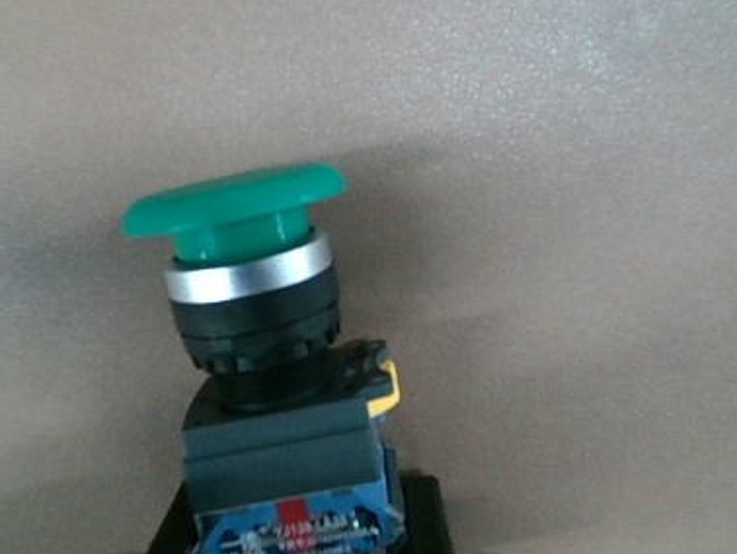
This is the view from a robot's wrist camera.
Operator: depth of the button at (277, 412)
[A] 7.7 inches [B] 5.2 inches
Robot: [B] 5.2 inches
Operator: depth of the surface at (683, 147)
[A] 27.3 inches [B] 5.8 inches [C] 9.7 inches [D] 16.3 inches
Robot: [B] 5.8 inches
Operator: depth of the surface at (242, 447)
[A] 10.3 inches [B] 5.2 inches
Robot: [B] 5.2 inches
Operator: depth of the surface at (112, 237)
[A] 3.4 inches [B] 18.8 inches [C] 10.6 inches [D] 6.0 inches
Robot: [D] 6.0 inches
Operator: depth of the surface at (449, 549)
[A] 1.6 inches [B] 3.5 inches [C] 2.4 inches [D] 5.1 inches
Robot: [D] 5.1 inches
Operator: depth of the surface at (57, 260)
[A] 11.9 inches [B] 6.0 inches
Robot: [B] 6.0 inches
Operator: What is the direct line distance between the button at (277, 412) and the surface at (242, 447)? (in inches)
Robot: 0.3 inches
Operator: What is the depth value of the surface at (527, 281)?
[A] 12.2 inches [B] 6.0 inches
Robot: [B] 6.0 inches
